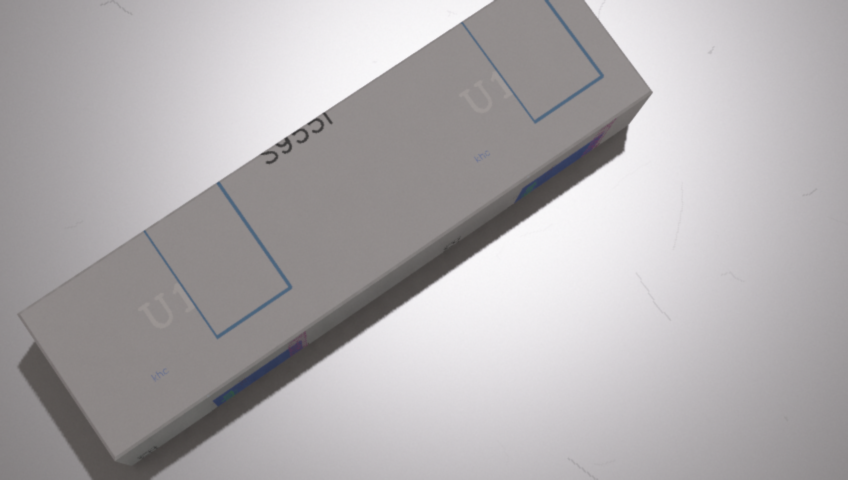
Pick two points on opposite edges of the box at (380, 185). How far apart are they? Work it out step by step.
Physical size ≈ 18.5 cm
Edges: (70, 392), (608, 33)
Size in pixels = √((608 − 70)² + (392 − 33)²) = 647 px
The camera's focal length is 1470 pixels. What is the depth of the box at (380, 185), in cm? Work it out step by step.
Depth = focal length × physical size / size in pixels = 1470 × 18.5 / 647 = 42.0 cm
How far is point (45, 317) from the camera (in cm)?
40.6
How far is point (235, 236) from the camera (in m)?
0.414
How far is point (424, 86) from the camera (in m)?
0.426
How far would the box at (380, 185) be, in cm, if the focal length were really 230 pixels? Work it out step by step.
Depth = focal length × physical size / size in pixels = 230 × 18.5 / 647 = 6.6 cm
